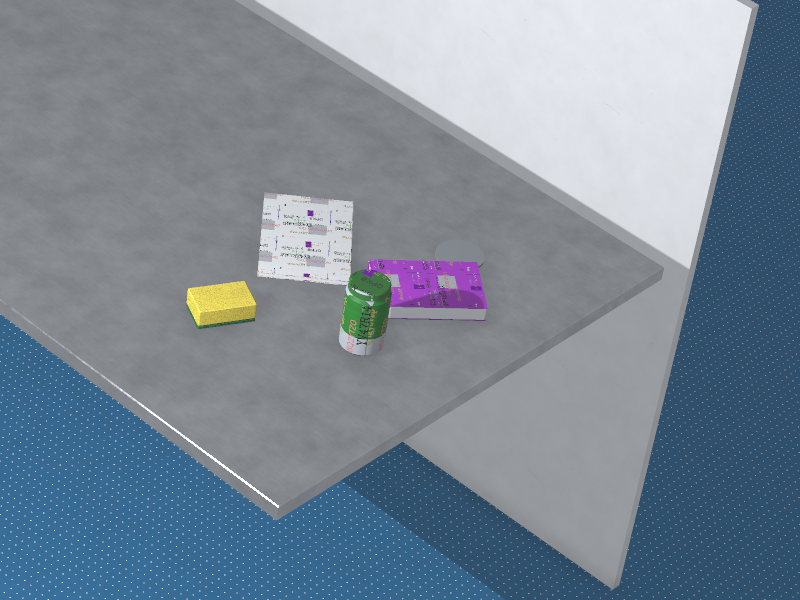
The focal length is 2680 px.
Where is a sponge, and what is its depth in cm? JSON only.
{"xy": [221, 304], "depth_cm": 436.5}
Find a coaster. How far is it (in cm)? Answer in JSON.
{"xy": [459, 252], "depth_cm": 461.1}
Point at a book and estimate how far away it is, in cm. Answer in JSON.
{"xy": [306, 239], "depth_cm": 457.8}
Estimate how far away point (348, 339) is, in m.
4.346
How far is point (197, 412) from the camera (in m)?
4.204
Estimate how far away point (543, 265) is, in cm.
461.9
